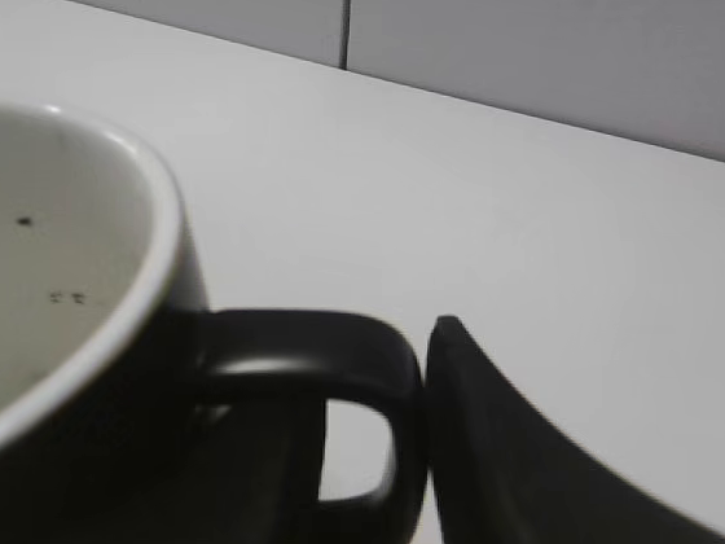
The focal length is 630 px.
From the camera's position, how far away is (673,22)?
10.28 inches

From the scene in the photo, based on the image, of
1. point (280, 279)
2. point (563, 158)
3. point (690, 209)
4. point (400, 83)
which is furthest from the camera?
point (400, 83)

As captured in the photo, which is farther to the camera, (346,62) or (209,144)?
(346,62)

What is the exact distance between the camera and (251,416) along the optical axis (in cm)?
8.7

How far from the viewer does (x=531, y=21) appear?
28.4 cm

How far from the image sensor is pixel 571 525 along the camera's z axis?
63mm

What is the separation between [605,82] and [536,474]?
0.26 meters

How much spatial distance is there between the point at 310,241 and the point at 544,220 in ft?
0.29

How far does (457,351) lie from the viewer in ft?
0.34

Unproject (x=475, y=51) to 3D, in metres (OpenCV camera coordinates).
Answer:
(0.055, -0.108, 0.303)

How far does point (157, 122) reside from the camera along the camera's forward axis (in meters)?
0.27

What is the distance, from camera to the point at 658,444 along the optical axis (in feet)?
0.53

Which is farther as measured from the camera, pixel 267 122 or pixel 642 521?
pixel 267 122

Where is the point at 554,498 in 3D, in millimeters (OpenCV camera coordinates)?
(20, 24, 69)

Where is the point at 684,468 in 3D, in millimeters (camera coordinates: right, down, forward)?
(78, 48, 156)

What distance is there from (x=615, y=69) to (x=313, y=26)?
154mm

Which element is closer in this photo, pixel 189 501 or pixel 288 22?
pixel 189 501

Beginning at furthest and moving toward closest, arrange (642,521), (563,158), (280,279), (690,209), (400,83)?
(400,83) > (563,158) > (690,209) > (280,279) > (642,521)

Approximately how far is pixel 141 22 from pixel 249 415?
33.6 centimetres

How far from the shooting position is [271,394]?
84 mm

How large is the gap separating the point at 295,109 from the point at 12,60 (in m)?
0.14

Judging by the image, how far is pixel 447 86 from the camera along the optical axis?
32.0 centimetres

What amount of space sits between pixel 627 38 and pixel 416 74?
10.2cm
